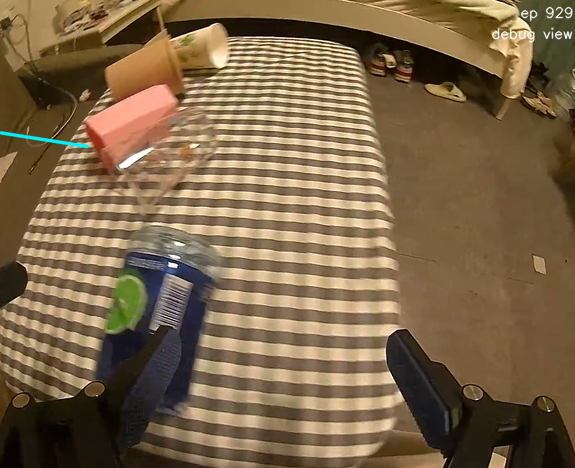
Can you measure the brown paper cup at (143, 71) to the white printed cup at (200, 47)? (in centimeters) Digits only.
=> 9.3
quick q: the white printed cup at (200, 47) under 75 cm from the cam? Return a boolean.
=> True
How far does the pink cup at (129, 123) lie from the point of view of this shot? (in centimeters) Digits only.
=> 24.8
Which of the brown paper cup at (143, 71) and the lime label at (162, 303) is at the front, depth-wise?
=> lime label
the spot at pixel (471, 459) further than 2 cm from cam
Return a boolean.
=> True
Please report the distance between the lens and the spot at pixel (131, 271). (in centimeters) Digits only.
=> 16.0
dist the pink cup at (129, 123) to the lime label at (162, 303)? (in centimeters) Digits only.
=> 19.9
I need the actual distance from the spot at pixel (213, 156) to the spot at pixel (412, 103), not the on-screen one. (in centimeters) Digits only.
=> 123.9
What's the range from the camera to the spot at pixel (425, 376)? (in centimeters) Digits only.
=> 7.4
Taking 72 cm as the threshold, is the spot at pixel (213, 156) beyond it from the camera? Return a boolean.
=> False
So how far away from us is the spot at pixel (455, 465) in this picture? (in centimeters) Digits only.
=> 4.1
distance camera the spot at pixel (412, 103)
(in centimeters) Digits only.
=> 118.5
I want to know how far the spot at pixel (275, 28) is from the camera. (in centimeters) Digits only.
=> 128.8
